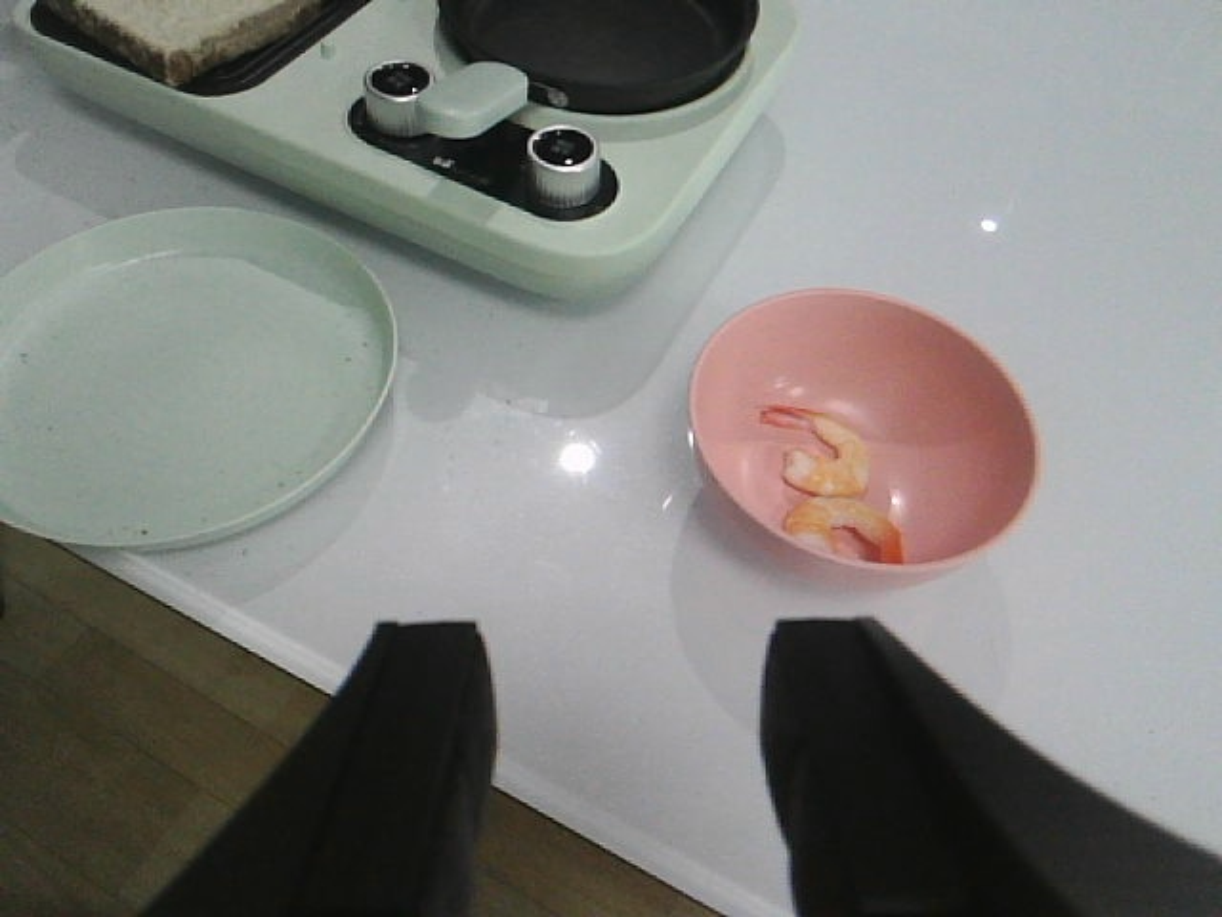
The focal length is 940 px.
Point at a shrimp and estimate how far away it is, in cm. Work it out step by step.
Position in the image: (812, 520)
Endpoints: (786, 514), (901, 537)
Size in the image = √((901 − 786)² + (537 − 514)²) = 117 px
Physical size ≈ 4.6 cm
Depth = focal length × physical size ÷ size in the image = 940 × 4.6 ÷ 117 = 37.0 cm
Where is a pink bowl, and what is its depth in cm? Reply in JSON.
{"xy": [940, 415], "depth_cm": 40.0}
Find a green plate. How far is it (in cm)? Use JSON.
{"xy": [197, 354], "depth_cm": 42.4}
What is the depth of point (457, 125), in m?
0.381
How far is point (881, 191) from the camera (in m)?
0.532
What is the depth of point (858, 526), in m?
0.383
